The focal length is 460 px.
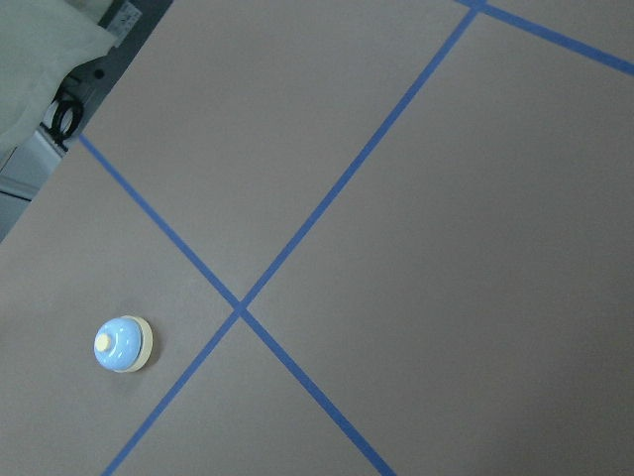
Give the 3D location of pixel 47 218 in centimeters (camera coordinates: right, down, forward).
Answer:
(-38.9, -3.1, 66.1)

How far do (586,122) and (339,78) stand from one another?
0.246 metres

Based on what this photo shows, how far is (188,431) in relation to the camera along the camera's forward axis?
0.511 m

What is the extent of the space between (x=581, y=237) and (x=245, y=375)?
351 millimetres

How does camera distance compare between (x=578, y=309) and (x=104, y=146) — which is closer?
(x=578, y=309)

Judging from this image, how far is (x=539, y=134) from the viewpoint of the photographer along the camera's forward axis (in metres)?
0.411

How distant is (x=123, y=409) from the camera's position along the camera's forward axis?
552 mm

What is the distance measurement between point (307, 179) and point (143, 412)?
33.3 centimetres

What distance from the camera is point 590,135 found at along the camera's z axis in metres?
0.394

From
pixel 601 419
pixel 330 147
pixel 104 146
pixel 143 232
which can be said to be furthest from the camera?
pixel 104 146

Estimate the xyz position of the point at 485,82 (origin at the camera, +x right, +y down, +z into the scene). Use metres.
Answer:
(0.161, -0.150, 0.438)

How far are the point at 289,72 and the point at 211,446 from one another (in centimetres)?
42.5

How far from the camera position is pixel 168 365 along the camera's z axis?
53.6cm

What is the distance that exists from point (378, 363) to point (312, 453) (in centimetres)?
11.1

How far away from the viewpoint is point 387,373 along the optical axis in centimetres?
43.2

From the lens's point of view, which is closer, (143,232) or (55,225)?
(143,232)

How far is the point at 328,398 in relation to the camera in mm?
452

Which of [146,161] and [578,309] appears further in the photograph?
[146,161]

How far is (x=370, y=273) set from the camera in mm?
454

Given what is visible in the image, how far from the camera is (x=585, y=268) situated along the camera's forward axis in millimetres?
380

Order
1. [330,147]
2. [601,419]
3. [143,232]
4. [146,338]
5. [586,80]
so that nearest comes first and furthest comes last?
[601,419]
[586,80]
[330,147]
[146,338]
[143,232]

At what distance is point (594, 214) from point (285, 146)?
31.1 centimetres

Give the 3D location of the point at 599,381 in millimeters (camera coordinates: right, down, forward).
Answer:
(224, 112, 363)
